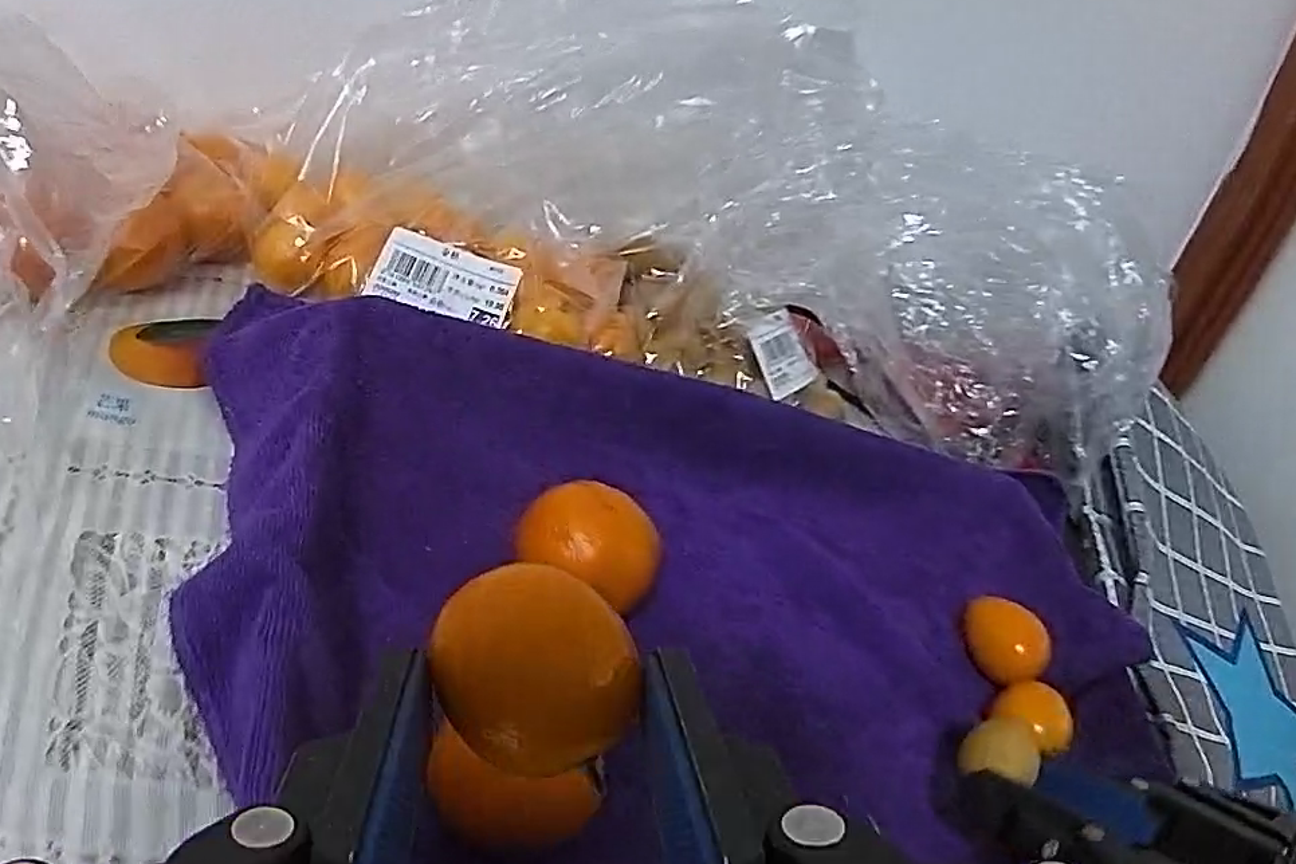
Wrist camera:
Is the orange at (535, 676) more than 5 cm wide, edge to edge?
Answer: no
